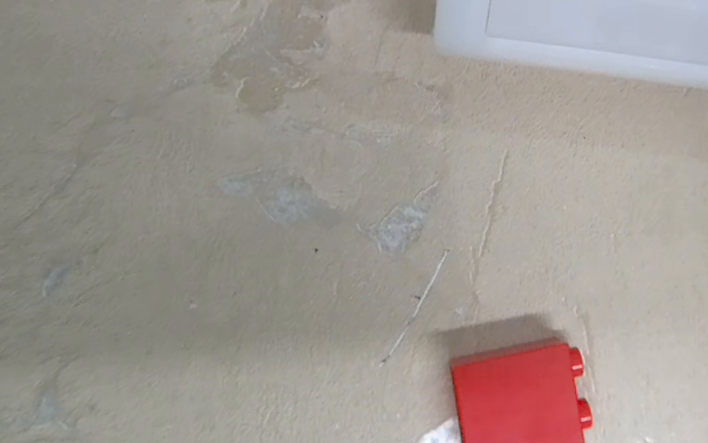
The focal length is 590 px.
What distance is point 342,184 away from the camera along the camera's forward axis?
0.21 meters

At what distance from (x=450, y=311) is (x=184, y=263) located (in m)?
0.09

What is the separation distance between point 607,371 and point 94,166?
181mm

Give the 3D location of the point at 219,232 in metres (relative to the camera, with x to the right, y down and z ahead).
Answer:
(-0.041, 0.003, 0.210)

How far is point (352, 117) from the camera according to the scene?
20.9 centimetres

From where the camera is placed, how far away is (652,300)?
195 millimetres

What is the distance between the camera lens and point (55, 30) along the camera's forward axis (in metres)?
0.22

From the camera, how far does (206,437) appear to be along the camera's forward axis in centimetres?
20.5

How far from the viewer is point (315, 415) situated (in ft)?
0.67

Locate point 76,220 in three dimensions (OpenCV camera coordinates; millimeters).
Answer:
(-83, -1, 214)

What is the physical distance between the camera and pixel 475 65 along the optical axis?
20.6 centimetres

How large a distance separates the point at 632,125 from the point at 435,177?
0.07 metres

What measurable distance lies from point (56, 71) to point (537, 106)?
0.519 feet

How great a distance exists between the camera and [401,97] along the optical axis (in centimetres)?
20.8

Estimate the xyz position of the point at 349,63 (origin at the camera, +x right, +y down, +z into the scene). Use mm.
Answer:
(0, -51, 210)

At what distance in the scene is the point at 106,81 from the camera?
21.7cm

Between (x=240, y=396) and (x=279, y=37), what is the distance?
0.11 metres

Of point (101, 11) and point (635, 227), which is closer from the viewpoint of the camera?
point (635, 227)

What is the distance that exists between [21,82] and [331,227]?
106 millimetres
